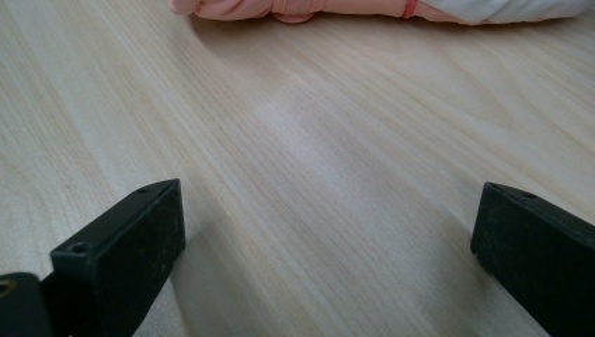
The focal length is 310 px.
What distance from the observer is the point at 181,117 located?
12.1cm

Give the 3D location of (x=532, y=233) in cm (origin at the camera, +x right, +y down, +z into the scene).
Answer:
(5.2, 1.4, 6.6)

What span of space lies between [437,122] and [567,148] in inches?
1.89

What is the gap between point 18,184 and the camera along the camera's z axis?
0.355 ft

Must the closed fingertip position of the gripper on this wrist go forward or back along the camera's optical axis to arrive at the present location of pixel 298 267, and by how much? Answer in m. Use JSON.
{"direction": "back", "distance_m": 0.018}

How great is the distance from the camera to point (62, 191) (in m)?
0.107

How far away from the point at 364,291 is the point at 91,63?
0.146 m

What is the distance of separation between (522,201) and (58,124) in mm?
157

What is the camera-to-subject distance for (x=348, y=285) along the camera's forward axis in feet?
0.301

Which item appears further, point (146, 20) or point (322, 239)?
point (146, 20)

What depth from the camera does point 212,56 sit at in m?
0.136

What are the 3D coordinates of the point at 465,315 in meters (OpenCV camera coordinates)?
(0.049, 0.043, 0.088)

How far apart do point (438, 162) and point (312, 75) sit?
0.204ft

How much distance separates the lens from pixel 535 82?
129mm

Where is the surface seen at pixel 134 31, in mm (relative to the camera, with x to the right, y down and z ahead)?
(-78, -65, 144)

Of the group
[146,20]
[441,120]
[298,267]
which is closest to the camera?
[298,267]

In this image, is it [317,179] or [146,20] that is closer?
[317,179]

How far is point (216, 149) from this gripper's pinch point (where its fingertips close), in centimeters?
4.1

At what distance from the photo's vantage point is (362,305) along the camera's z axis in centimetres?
8.9

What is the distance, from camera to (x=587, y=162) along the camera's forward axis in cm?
11.1

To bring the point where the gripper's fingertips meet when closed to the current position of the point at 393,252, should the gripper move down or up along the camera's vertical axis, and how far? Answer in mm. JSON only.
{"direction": "down", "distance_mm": 20}

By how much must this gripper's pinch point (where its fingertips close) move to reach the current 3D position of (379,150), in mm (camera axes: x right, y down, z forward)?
(22, -13, 1)

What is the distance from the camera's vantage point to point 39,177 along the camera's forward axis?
10.9 centimetres

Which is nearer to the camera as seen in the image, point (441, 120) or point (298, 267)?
point (298, 267)

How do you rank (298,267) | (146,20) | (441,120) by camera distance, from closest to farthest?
(298,267) → (441,120) → (146,20)

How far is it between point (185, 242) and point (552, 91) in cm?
15.5

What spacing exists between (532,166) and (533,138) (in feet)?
0.043
